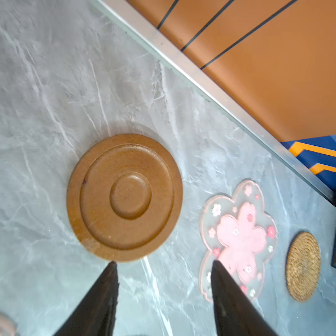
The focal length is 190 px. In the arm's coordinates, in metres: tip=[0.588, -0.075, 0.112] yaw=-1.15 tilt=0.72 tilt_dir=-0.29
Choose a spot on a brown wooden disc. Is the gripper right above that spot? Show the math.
Brown wooden disc: pixel (124, 196)
Where the gripper would land: (115, 231)
Offset right in the picture ≈ 0.008 m
Offset up in the picture ≈ 0.028 m
Picture right, in the arm's axes = (cos(yaw), sin(yaw)) = (cos(-1.15), sin(-1.15)) = (0.408, -0.913)
Picture up, in the arm's axes = (-sin(yaw), cos(yaw)) = (0.913, 0.408)
Move = offset right · picture right + offset up · picture up = 0.008 · (0.408, -0.913) + 0.028 · (0.913, 0.408) = (0.029, 0.004) m
New position = tip + move = (0.588, -0.075) + (0.029, 0.004) = (0.617, -0.071) m
Distance to move = √(0.029² + 0.004²) = 0.029 m
Lined up (within 0.02 m)? 0.029 ≥ 0.02, so no
